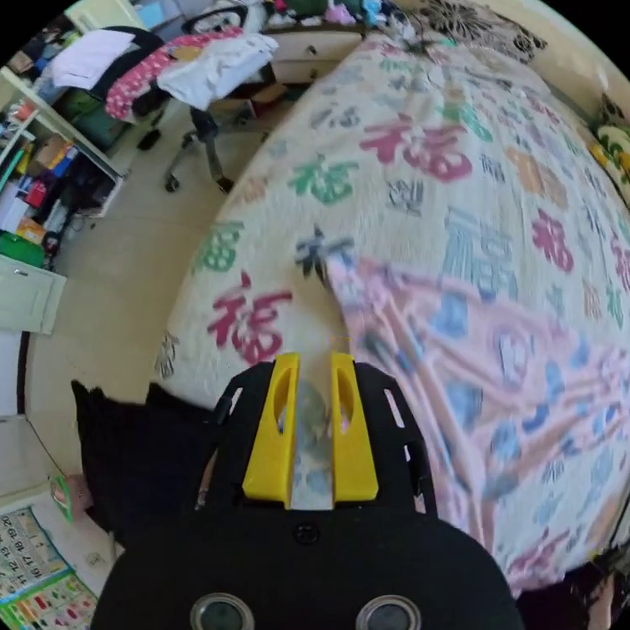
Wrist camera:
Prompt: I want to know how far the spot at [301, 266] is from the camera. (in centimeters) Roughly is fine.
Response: I'd estimate 31cm.

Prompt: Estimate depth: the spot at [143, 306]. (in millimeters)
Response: 878mm.

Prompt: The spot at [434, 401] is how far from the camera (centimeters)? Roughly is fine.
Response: Looks like 25cm.

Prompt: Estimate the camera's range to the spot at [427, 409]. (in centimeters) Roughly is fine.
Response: It's about 25cm away.

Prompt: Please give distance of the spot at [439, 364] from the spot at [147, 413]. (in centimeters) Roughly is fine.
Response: I get 35cm.

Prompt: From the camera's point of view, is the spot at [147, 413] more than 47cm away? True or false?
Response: False

